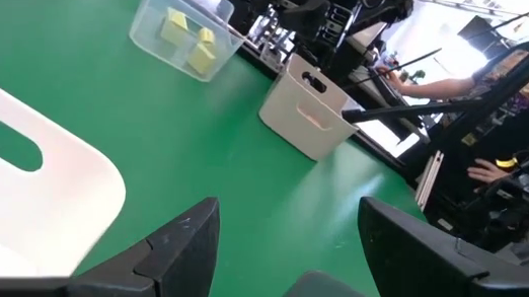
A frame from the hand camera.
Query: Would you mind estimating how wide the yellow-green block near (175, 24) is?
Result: 2.9 centimetres
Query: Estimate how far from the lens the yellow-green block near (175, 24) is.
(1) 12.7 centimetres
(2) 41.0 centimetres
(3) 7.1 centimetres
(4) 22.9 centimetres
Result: (2) 41.0 centimetres
